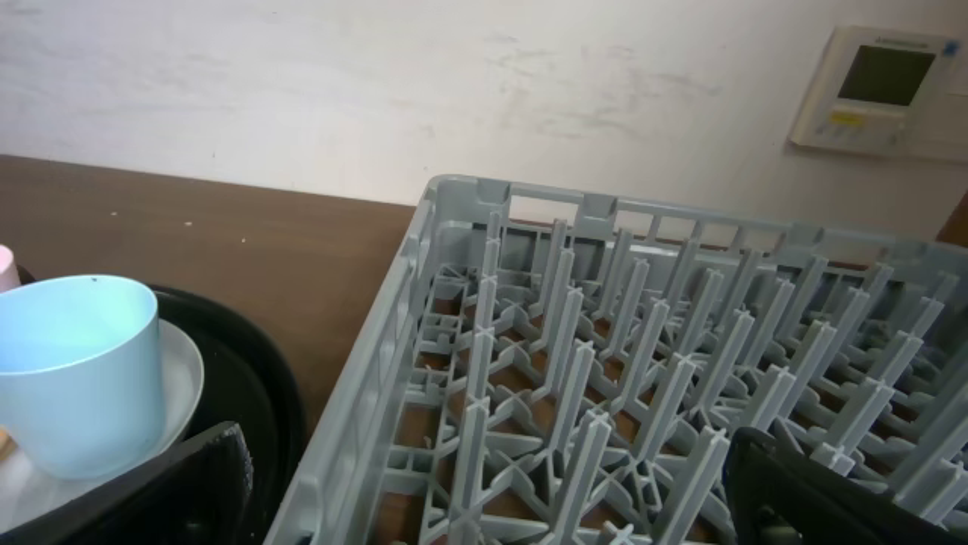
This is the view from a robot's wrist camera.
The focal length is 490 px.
To line the hand up with the plate at column 35, row 492, how far left or right, and how far up or down? (in m)
Answer: 0.221 meters to the left, then 0.130 meters down.
What's the straight-line gap from fingertip to the blue cup at column 82, row 395? (in m)
Answer: 0.207 meters.
How far must I push the gripper forward so the fingertips line up with the plate at column 35, row 492? (in m)
Answer: 0.101 meters.
